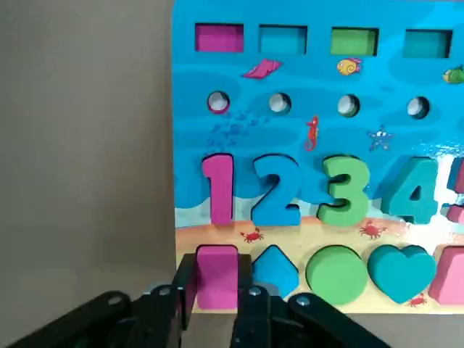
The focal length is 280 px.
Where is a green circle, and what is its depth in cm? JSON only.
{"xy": [337, 275], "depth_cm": 15.9}
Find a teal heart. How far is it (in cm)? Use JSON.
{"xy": [403, 272], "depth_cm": 15.9}
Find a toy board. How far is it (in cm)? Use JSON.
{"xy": [317, 114], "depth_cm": 14.8}
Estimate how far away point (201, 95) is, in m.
0.14
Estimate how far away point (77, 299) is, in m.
0.17
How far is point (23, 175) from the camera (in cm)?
15.6
